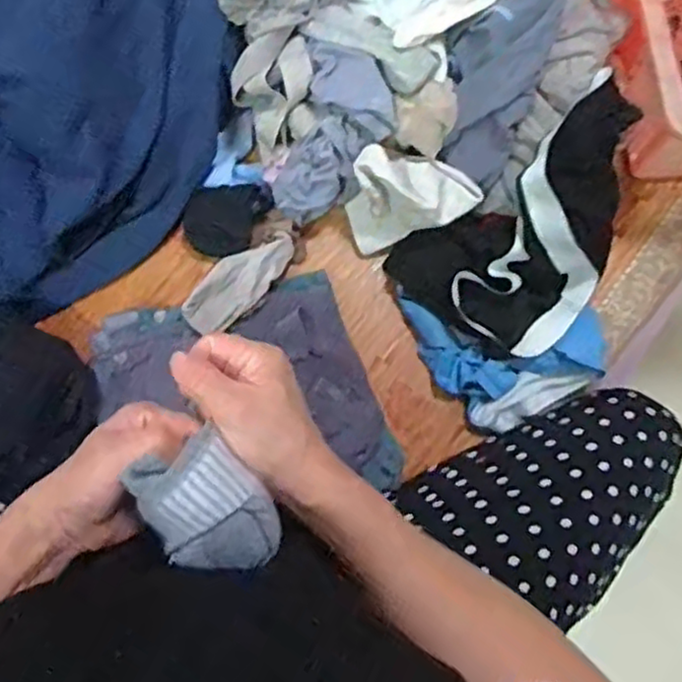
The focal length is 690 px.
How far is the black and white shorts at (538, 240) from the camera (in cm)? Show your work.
Endpoints: (411, 300), (638, 110)
Physical span ≈ 27.6 cm
Span in pixels = √((638 − 411)² + (300 − 110)²) = 296 px
Distance from the camera = focal length × physical span / span in pixels = 690 × 27.6 / 296 = 64.3 cm
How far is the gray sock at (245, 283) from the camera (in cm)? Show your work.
Endpoints: (286, 232), (195, 332)
Physical span ≈ 13.1 cm
Span in pixels = √((286 − 195)² + (332 − 232)²) = 135 px
Distance from the camera = focal length × physical span / span in pixels = 690 × 13.1 / 135 = 67.0 cm
